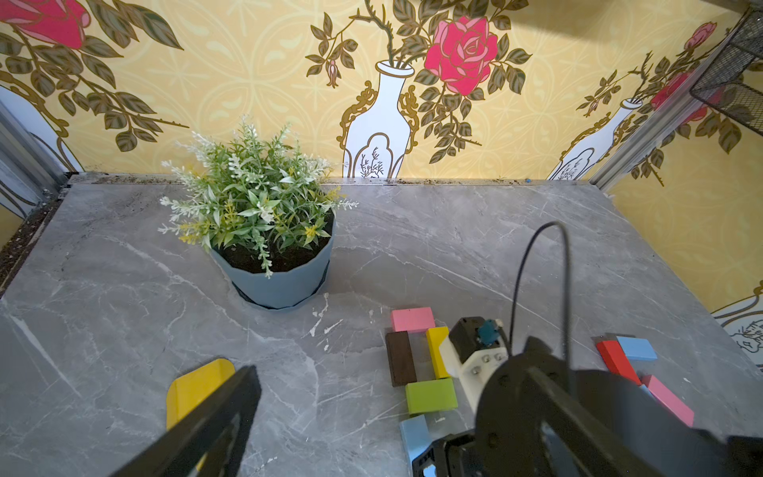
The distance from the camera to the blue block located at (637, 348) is 42.0 centimeters.
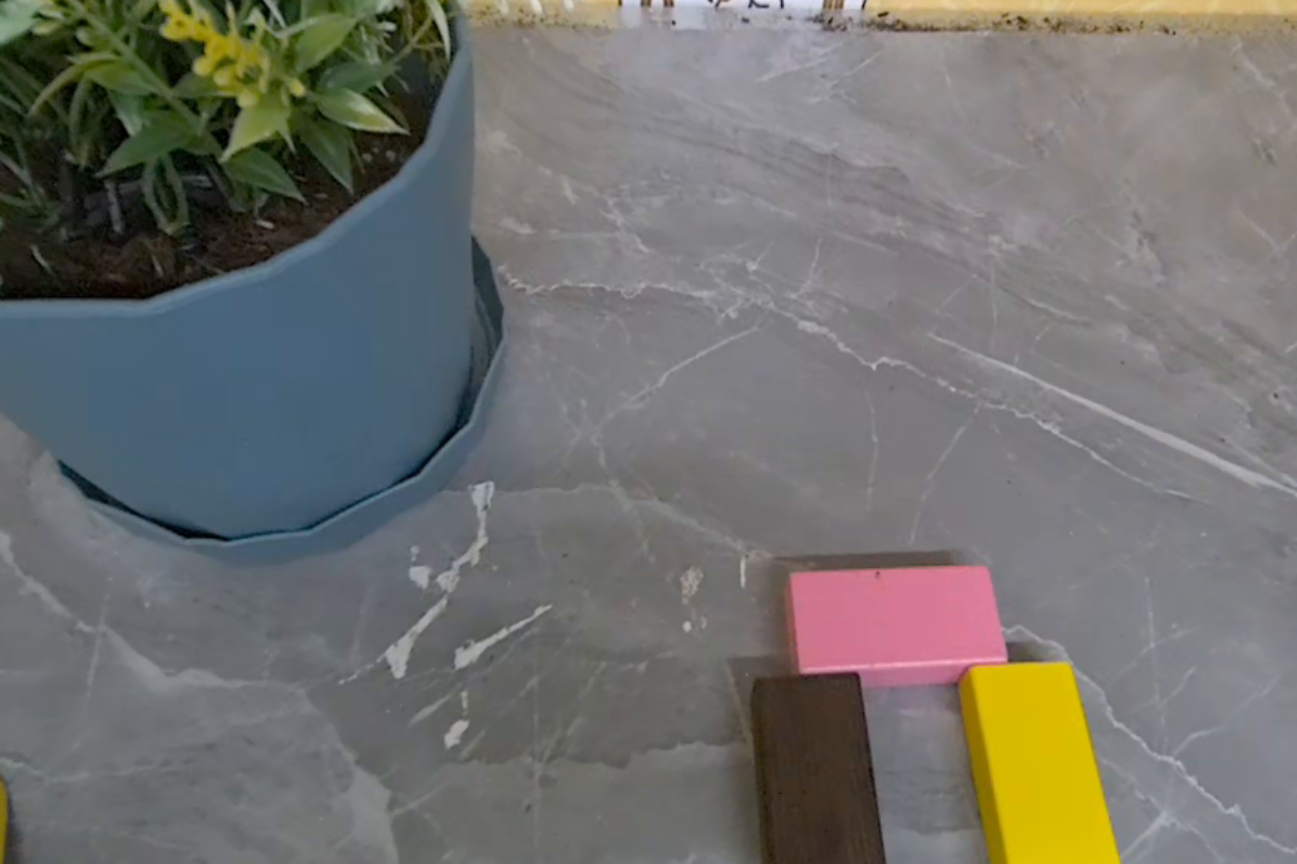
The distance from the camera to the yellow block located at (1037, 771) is 26.2 centimeters.
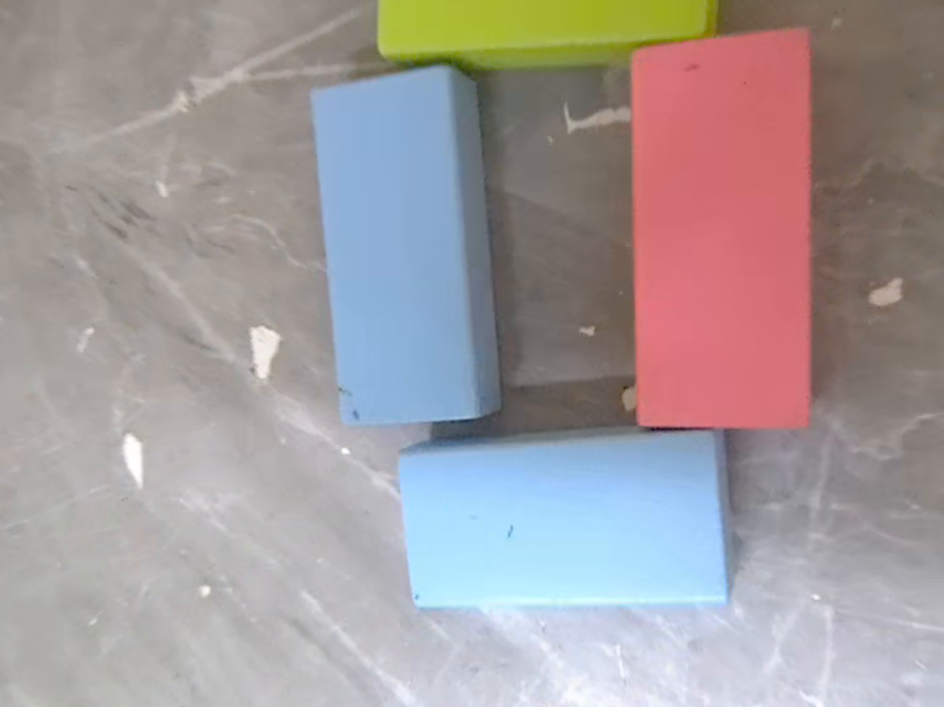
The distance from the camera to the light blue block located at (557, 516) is 15.7 centimeters.
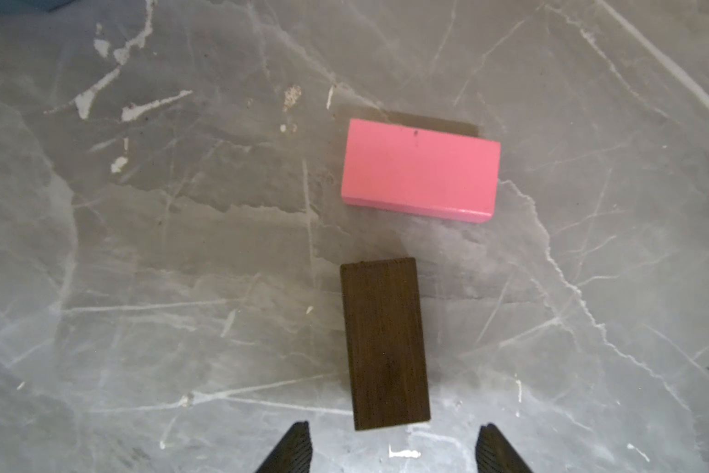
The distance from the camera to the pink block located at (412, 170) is 11.8 centimeters.
